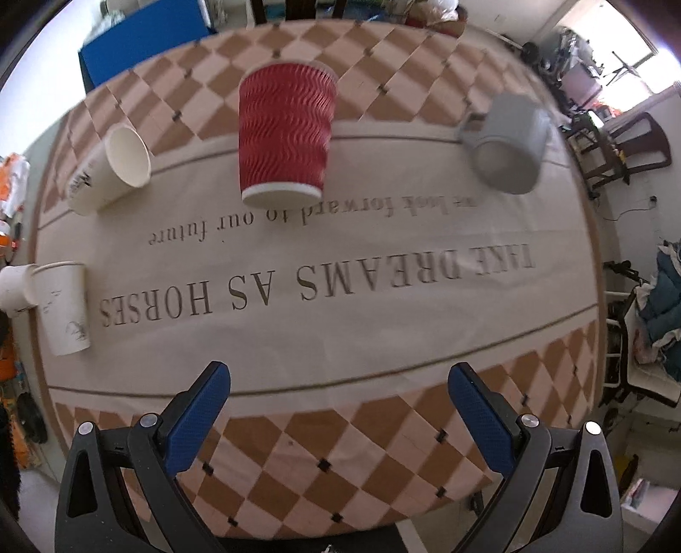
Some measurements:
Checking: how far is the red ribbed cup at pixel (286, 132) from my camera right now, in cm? Somewhere near 15 centimeters.
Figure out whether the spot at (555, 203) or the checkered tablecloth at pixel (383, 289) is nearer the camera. That would be the checkered tablecloth at pixel (383, 289).
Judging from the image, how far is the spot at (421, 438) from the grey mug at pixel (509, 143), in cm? Just about 30 centimeters.
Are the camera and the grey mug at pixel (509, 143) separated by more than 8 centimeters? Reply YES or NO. YES
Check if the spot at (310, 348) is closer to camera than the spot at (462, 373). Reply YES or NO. NO
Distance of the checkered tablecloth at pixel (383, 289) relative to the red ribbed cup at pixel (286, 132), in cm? About 15 centimeters, straight-line.
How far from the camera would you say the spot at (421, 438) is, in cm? 22 centimeters from the camera.
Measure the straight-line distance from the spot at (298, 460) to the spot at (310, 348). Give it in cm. Estimated: 11 centimeters.
